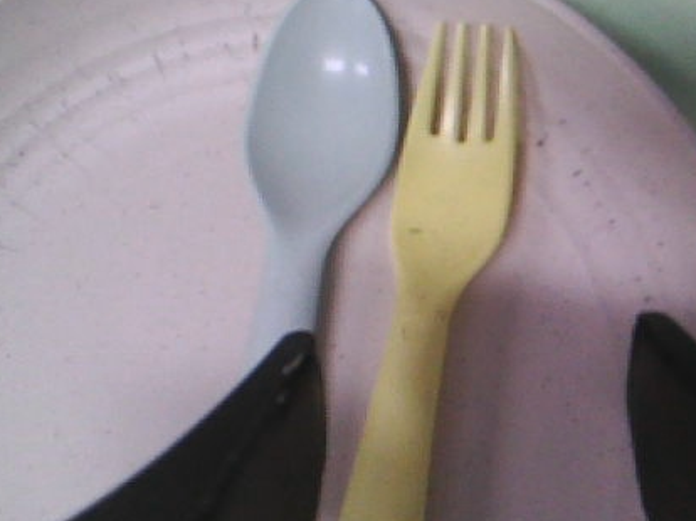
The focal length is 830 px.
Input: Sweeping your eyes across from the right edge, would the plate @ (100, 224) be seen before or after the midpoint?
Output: after
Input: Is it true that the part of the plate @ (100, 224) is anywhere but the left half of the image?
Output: no
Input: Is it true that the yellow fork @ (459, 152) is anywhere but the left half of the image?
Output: yes
